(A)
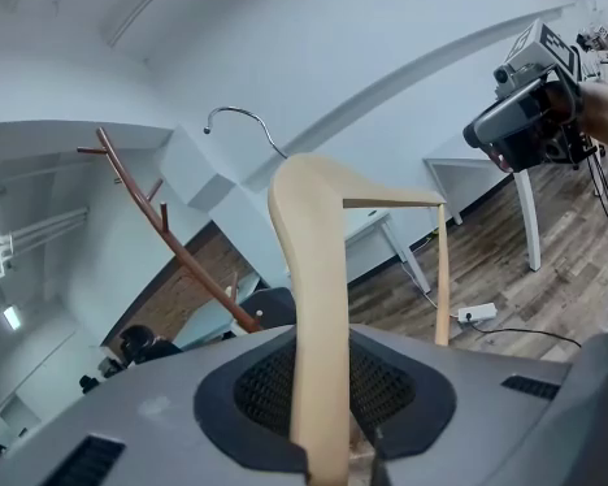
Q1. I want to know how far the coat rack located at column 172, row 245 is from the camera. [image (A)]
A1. 49.4 cm

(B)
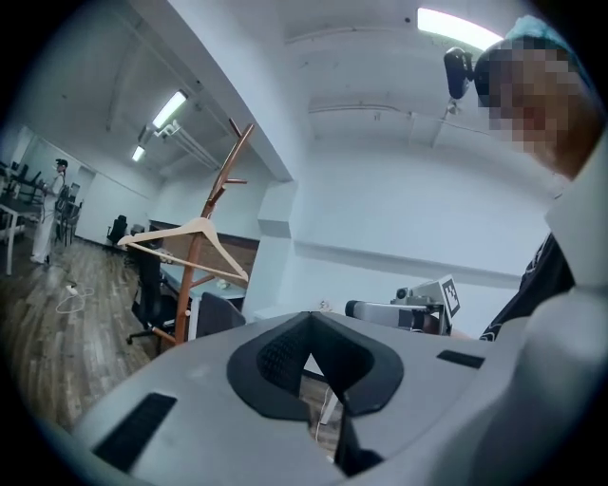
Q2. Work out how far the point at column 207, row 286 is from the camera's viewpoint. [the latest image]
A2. 130.8 cm

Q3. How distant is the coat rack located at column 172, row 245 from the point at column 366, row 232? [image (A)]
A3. 100.1 cm

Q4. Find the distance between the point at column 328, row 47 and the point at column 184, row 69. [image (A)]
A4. 120.8 cm

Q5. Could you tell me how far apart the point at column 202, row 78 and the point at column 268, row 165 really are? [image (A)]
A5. 94.4 cm

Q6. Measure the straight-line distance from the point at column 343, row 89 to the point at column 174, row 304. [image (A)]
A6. 311.0 cm

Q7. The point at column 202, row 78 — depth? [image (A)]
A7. 119.4 cm

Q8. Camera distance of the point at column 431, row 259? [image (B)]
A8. 109.3 cm

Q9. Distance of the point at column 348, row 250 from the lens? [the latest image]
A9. 138.5 cm

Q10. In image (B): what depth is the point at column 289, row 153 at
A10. 135.1 cm

